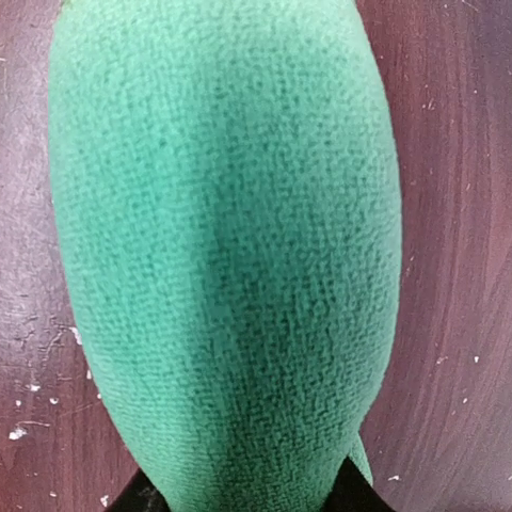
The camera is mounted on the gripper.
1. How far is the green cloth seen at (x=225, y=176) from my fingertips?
roughly 8.0cm
